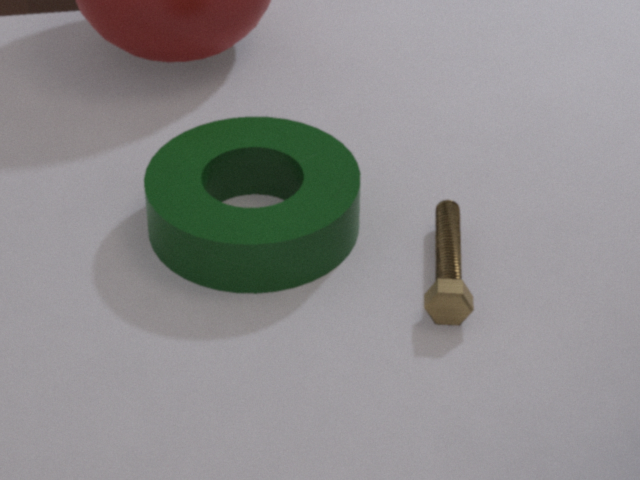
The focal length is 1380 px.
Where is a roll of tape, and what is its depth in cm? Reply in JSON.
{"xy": [257, 235], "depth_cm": 40.4}
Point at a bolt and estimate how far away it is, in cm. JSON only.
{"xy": [448, 284], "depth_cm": 39.7}
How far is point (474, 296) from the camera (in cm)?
41.2
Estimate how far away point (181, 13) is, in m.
0.475
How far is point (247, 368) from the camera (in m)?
0.388
